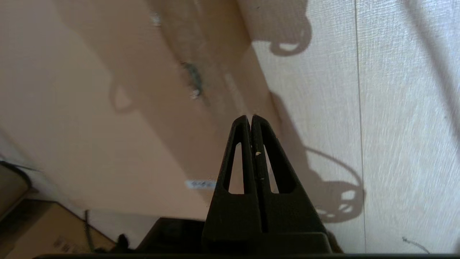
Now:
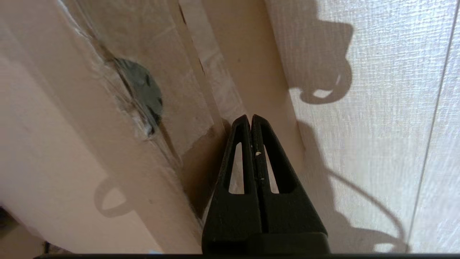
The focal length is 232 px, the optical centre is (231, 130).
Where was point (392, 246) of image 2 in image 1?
[354, 192]
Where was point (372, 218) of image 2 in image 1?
[336, 171]
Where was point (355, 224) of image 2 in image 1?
[325, 178]
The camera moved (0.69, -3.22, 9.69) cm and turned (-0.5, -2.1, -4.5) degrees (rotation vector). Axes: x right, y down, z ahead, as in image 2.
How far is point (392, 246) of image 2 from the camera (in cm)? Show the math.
In image 1: (354, 192)
Lens distortion: small
With the camera's turn undone = (354, 192) rotated by (0.5, 2.1, 4.5) degrees = (359, 201)
Shift in y = 201 - 246 = -45 px
Pixels from centre = 201 - 130 = 71 px
Depth = (focal length · move down - pixels from centre · move ahead) / shift = (232 · (-3.22) - 71 · 9.69) / (-45) = (-747.04 - 687.99) / (-45) = -1435.03 / (-45) = 31.9 cm
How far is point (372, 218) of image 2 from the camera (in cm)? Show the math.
In image 1: (336, 171)
Lens distortion: small
With the camera's turn undone = (336, 171) rotated by (0.5, 2.1, 4.5) degrees = (343, 178)
Shift in y = 178 - 218 = -40 px
Pixels from centre = 178 - 130 = 48 px
Depth = (focal length · move down - pixels from centre · move ahead) / shift = (232 · (-3.22) - 48 · 9.69) / (-40) = (-747.04 - 465.12) / (-40) = -1212.16 / (-40) = 30.3 cm
